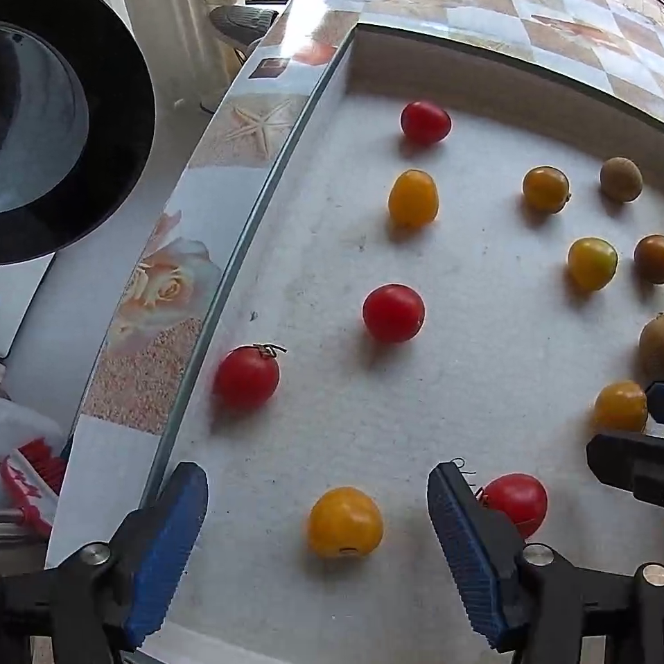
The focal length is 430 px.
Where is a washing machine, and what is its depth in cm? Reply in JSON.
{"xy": [6, 62], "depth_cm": 43.2}
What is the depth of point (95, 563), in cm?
7.0
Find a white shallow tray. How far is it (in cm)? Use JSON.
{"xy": [368, 649], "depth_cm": 11.4}
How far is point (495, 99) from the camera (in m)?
0.191
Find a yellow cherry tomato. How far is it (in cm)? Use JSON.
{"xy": [345, 521], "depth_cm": 11.3}
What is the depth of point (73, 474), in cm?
14.2
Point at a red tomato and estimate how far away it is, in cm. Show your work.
Pixel: (391, 308)
Opposite edges: (362, 313), (424, 313)
Apparent size = 424 − 362 = 62 px
True size ≈ 2.0 cm
Depth = focal length × true size / apparent size = 430 × 2.0 / 62 = 13.9 cm
